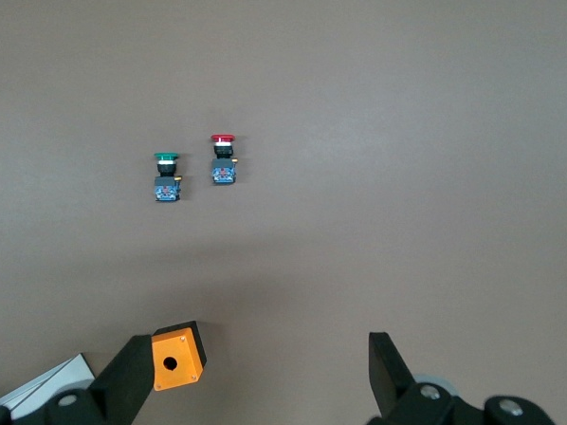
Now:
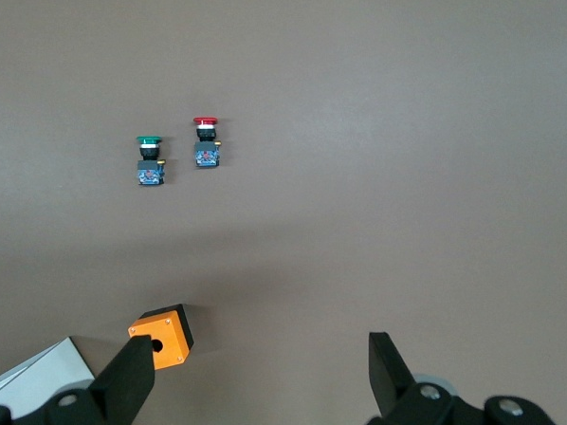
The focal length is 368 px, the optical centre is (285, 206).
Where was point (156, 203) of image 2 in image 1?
[172, 219]
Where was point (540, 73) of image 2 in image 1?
[554, 93]
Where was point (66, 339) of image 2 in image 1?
[78, 355]
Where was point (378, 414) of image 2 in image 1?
on the gripper
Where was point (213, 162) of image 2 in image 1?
[230, 179]
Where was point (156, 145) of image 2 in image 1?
[173, 162]
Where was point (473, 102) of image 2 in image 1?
[488, 122]
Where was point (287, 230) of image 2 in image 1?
[303, 247]
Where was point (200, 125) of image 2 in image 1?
[217, 142]
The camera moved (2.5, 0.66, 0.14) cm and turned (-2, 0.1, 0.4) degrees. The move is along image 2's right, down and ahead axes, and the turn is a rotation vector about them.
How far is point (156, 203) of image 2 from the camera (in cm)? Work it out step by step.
Same point in image 1: (172, 219)
Lens distortion: small
Without the rotation = (172, 219) rotated by (2, -0.1, -0.4) degrees = (171, 207)
Parallax in x = 171 - 156 = 15 px
Pixels from centre = 171 - 285 = -114 px
Depth = (focal length * move right - pixels from centre * move ahead) / parallax = (368 * 2.5 - (-114) * 0.14) / 15 = (920 - (-15.96)) / 15 = 935.96 / 15 = 62.4 cm
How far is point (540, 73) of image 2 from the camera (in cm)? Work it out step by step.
Same point in image 1: (554, 93)
Lens distortion: small
Without the rotation = (554, 93) rotated by (2, -0.1, -0.4) degrees = (555, 77)
Parallax in x = 555 - 540 = 15 px
Pixels from centre = 555 - 285 = 270 px
Depth = (focal length * move right - pixels from centre * move ahead) / parallax = (368 * 2.5 - 270 * 0.14) / 15 = (920 - 37.8) / 15 = 882.2 / 15 = 58.8 cm
